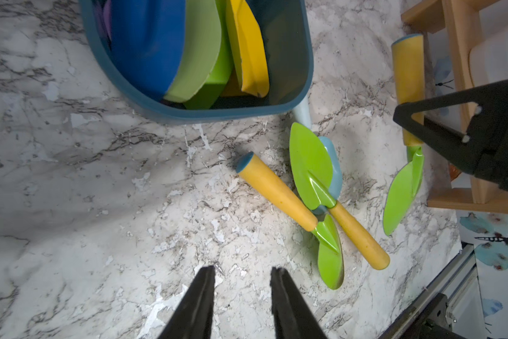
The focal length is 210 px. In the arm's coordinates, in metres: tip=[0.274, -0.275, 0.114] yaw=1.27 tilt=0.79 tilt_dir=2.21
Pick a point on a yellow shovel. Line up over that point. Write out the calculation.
Yellow shovel: pixel (247, 43)
Going straight down, the gripper lands at: (183, 237)
Gap right in the picture ≈ 0.046 m
Gap up in the picture ≈ 0.169 m
Picture right, in the arm's axes = (cos(yaw), sin(yaw)) = (cos(1.27), sin(1.27)) = (0.296, 0.955)
Picture up, in the arm's axes = (-sin(yaw), cos(yaw)) = (-0.955, 0.296)
Move = gap right · picture right + gap up · picture up = 0.046 · (0.296, 0.955) + 0.169 · (-0.955, 0.296) = (-0.148, 0.094) m
New position = tip + move = (0.274, -0.275) + (-0.148, 0.094) = (0.126, -0.181) m
Length of the move = √((-0.148)² + 0.094²) = 0.175 m
Lined up before moving (within 0.02 m)? 0.175 ≥ 0.02, so no
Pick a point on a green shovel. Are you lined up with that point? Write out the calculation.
Green shovel: pixel (203, 46)
Going straight down, the gripper lands at: (183, 237)
Gap right in the picture ≈ -0.007 m (measured parallel to the ground, though from here the point appears right of the landing spot)
Gap up in the picture ≈ 0.133 m
Picture right, in the arm's axes = (cos(yaw), sin(yaw)) = (cos(1.27), sin(1.27)) = (0.296, 0.955)
Picture up, in the arm's axes = (-sin(yaw), cos(yaw)) = (-0.955, 0.296)
Move = gap right · picture right + gap up · picture up = -0.007 · (0.296, 0.955) + 0.133 · (-0.955, 0.296) = (-0.129, 0.033) m
New position = tip + move = (0.274, -0.275) + (-0.129, 0.033) = (0.145, -0.242) m
Length of the move = √((-0.129)² + 0.033²) = 0.133 m
Lined up (within 0.02 m)? 0.133 ≥ 0.02, so no
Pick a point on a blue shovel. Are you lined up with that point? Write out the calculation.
Blue shovel: pixel (148, 30)
Going straight down, the gripper lands at: (183, 237)
Gap right in the picture ≈ -0.040 m
Gap up in the picture ≈ 0.140 m
Picture right, in the arm's axes = (cos(yaw), sin(yaw)) = (cos(1.27), sin(1.27)) = (0.296, 0.955)
Picture up, in the arm's axes = (-sin(yaw), cos(yaw)) = (-0.955, 0.296)
Move = gap right · picture right + gap up · picture up = -0.040 · (0.296, 0.955) + 0.140 · (-0.955, 0.296) = (-0.146, 0.003) m
New position = tip + move = (0.274, -0.275) + (-0.146, 0.003) = (0.128, -0.272) m
Length of the move = √((-0.146)² + 0.003²) = 0.146 m
Lined up (within 0.02 m)? 0.146 ≥ 0.02, so no
